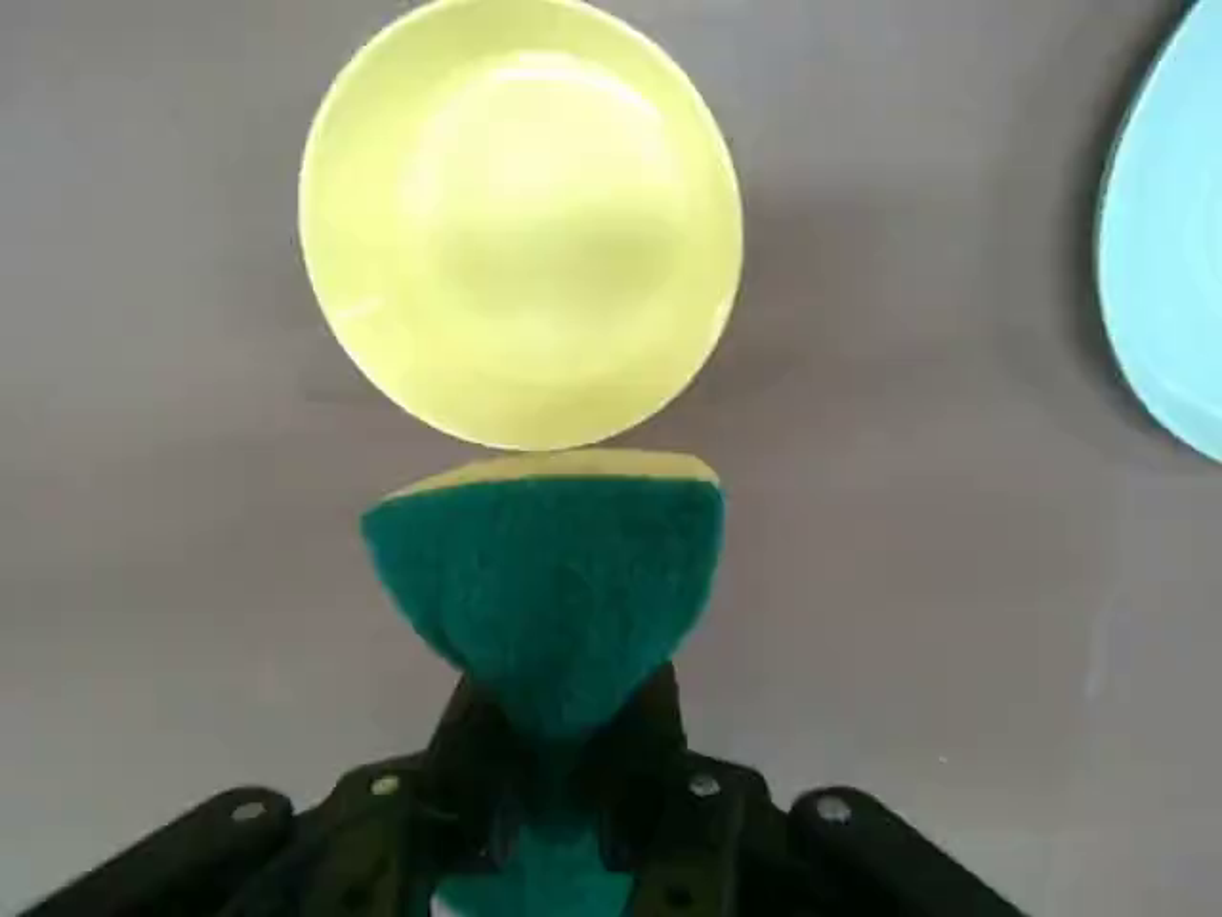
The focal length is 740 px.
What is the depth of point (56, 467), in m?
0.280
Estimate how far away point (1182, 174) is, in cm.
21.8
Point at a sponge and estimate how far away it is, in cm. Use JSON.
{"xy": [554, 572], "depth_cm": 12.2}
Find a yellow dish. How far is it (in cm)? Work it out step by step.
Position in the image: (520, 205)
Endpoints: (300, 225), (739, 225)
Size in pixels = 739 − 300 = 439 px
Actual size ≈ 12.3 cm
Distance from the camera = focal length × actual size ÷ size in pixels = 740 × 12.3 ÷ 439 = 20.7 cm
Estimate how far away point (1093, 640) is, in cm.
28.9
